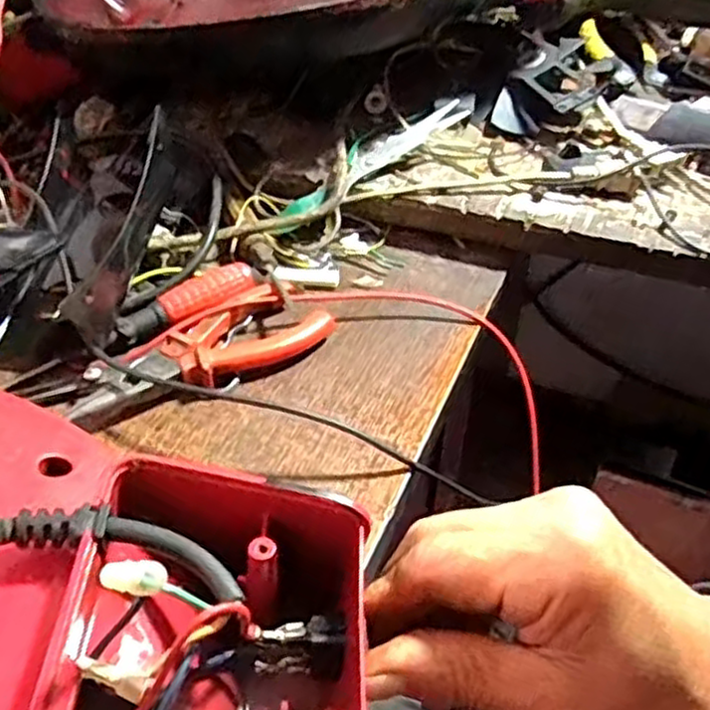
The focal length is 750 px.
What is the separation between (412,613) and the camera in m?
0.239

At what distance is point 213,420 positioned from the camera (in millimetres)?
374

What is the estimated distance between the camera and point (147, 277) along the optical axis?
44.1cm

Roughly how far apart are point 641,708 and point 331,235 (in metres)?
0.340

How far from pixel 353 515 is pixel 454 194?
28.9cm

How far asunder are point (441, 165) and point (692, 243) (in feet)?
0.544

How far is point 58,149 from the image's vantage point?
45.2 cm

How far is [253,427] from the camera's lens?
367 mm

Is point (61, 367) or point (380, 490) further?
point (61, 367)

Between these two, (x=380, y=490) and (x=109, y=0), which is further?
(x=109, y=0)

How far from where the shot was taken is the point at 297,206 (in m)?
0.473

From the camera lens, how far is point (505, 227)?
46.3 cm

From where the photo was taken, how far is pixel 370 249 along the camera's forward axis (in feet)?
1.581

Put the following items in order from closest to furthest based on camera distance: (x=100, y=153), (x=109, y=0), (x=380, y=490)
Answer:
1. (x=380, y=490)
2. (x=100, y=153)
3. (x=109, y=0)

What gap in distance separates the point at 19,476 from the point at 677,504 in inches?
41.26

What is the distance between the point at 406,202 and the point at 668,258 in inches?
6.35

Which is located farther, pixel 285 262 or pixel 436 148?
pixel 436 148

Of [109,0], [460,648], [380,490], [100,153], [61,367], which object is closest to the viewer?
[460,648]

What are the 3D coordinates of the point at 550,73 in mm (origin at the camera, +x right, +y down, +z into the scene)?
(137, -198, 526)

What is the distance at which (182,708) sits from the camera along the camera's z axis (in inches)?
8.57

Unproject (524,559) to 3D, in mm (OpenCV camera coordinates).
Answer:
(49, 59, 216)

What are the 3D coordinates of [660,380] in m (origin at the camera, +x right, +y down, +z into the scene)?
(0.489, 0.041, 1.198)

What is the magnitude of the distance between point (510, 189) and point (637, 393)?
0.848m
